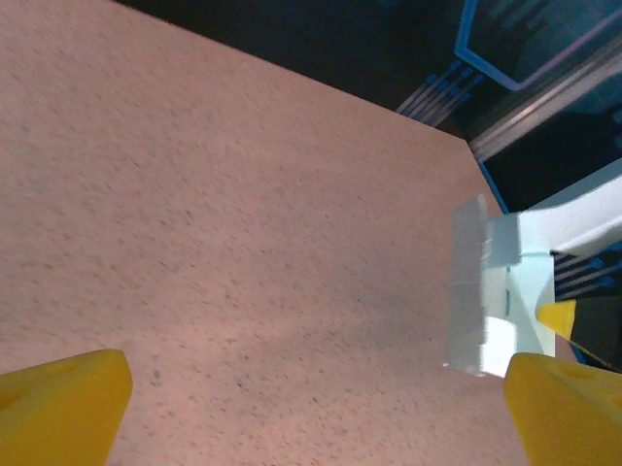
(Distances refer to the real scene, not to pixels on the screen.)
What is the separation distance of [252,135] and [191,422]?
12.13 inches

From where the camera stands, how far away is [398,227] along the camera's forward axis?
21.03 inches

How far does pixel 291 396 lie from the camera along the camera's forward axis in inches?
12.52

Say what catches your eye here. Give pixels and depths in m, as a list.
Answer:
- box (478,291): 0.208 m

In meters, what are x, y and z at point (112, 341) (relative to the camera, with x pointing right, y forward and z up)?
(-0.138, 0.260, -0.075)

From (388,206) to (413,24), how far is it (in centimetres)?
27.1

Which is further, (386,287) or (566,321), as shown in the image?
(386,287)

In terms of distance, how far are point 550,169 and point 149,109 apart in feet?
2.515

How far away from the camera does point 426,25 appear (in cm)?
55.8

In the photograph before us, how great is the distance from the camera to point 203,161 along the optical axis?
1.262 ft

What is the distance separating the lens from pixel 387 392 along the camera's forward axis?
0.380m

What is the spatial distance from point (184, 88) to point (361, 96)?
1.107 feet

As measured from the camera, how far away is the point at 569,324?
330 millimetres

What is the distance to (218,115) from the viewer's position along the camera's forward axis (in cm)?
42.9

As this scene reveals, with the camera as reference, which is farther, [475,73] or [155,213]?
[475,73]

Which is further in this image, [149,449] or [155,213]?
[155,213]

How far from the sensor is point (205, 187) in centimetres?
37.0

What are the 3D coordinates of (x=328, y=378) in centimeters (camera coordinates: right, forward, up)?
(1.7, 34.8, -13.4)
